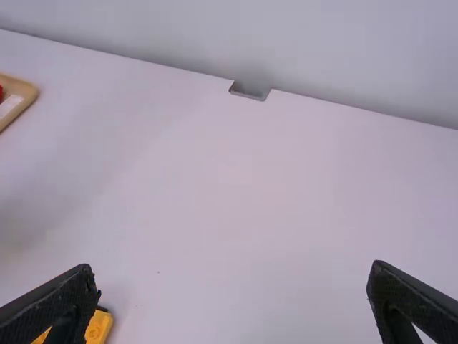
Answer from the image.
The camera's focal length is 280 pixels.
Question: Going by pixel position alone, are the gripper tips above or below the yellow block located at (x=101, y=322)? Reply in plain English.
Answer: The gripper tips appear above the yellow block located at (x=101, y=322) in the frame.

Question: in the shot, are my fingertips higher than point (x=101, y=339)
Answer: Yes.

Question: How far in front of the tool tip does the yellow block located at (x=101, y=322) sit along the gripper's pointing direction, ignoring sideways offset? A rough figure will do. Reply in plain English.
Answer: Looking down the gripper's axis, the fingertips are behind the yellow block located at (x=101, y=322) by 11 cm.

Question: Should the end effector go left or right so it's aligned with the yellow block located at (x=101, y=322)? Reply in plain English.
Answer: The side of the gripper that the yellow block located at (x=101, y=322) is on is the left.

